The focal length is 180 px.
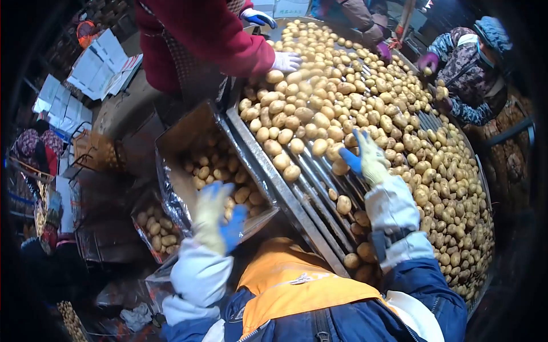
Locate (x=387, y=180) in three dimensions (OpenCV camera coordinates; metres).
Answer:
(0.246, 0.028, 0.323)

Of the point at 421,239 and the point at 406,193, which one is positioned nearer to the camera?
the point at 421,239

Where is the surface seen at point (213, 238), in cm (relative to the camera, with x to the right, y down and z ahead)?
(-11.5, 13.3, 29.6)

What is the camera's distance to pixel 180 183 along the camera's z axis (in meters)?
0.53

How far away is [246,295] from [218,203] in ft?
0.69

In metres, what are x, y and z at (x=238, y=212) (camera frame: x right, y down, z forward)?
(-0.074, 0.094, 0.352)

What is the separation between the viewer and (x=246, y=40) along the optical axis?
14.66 inches

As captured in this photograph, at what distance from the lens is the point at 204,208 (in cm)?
33.4

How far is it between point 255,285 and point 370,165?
1.251 feet

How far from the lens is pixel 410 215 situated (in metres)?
0.28

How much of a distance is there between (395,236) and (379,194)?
102 millimetres

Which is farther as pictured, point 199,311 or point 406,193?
point 406,193

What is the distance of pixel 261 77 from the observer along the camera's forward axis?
0.56 m

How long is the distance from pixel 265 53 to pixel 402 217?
1.820ft

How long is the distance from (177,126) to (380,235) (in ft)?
2.52

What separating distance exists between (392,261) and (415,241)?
6.1cm

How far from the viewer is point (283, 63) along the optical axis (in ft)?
1.75

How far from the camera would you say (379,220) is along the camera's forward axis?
12.60 inches

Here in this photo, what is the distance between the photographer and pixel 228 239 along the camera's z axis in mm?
309

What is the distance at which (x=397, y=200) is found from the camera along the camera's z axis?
297 millimetres
